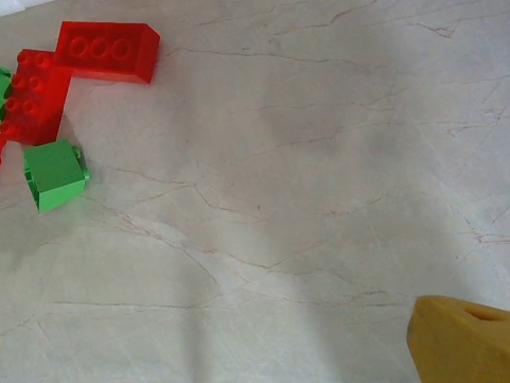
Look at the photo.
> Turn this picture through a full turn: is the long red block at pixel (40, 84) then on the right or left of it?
Left
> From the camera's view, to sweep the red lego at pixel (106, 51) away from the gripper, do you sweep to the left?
Yes
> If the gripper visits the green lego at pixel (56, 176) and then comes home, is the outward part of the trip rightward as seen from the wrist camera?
No
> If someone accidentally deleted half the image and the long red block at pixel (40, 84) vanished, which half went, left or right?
Left
